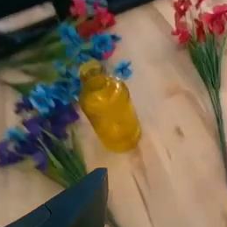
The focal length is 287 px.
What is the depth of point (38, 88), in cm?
42.5
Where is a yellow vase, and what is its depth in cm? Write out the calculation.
Location: (108, 110)
Edge pixels: (85, 114), (130, 99)
Apparent size = √((130 − 85)² + (114 − 99)²) = 47 px
True size ≈ 5.9 cm
Depth = focal length × true size / apparent size = 287 × 5.9 / 47 = 36.0 cm
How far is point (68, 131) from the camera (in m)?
0.449
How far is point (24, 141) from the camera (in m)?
0.421
